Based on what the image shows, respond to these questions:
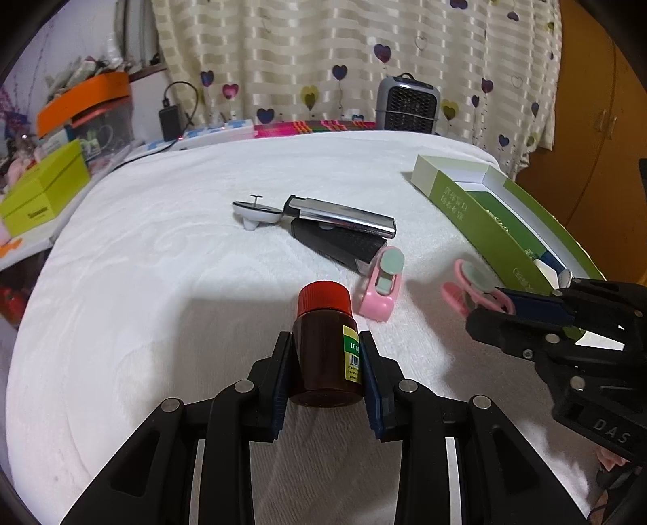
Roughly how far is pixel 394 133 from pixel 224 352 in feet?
1.381

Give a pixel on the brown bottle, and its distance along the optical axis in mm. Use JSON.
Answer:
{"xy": [324, 343], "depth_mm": 96}

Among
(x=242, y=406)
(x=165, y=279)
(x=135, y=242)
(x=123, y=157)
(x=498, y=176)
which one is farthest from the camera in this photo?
(x=123, y=157)

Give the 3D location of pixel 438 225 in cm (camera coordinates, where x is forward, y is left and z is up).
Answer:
(21.6, -11.0, 4.5)

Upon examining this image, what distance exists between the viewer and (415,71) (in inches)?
21.14

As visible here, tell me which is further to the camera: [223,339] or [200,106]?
[200,106]

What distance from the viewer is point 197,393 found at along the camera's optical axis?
0.351 feet

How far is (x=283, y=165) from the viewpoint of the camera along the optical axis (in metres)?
0.272

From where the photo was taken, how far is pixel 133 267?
0.157 m

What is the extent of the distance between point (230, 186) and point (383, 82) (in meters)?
0.337

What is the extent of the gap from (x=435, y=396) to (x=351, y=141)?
357 mm

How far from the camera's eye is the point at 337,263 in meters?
0.175

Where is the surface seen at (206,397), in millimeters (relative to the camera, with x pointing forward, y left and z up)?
(106, 60, -64)

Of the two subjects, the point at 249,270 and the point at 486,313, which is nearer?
the point at 486,313

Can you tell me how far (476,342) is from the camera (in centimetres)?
13.6

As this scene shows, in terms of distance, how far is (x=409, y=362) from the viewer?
0.128 meters

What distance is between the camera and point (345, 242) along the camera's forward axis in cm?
16.3

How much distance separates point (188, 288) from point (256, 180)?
0.147m
